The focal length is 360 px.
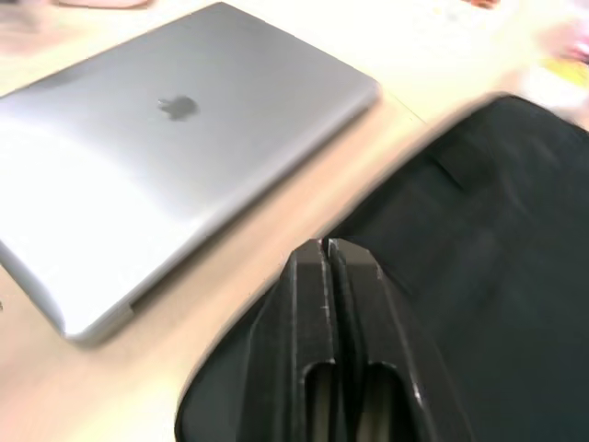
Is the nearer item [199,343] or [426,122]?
[199,343]

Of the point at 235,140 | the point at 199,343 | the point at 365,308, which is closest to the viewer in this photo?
the point at 365,308

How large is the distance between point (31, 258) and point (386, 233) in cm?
20.8

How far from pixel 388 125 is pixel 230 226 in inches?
6.30

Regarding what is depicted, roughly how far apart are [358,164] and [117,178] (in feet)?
0.560

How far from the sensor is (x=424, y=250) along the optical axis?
223 mm

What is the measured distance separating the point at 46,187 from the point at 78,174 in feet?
0.067

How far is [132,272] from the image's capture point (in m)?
0.203

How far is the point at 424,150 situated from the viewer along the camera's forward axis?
263 millimetres

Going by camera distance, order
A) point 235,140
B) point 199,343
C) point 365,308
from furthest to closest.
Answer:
1. point 235,140
2. point 199,343
3. point 365,308

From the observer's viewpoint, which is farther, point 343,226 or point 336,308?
point 343,226

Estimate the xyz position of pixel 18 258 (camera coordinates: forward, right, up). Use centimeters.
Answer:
(20.1, -15.4, -2.2)

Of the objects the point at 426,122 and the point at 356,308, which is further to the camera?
the point at 426,122

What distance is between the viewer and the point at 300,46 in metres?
0.349

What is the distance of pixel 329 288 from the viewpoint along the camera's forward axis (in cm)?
7.0

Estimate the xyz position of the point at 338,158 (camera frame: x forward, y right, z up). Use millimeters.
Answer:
(276, 35, 46)

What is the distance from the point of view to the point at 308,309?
0.213 feet

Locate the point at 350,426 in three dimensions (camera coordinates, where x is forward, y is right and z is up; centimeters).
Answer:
(6.2, 1.0, -3.6)

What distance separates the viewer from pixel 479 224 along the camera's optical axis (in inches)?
9.29

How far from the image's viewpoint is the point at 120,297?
194mm

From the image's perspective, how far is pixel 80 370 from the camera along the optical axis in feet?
0.608

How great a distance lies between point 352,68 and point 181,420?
309 millimetres

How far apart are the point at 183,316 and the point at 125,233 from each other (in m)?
0.062
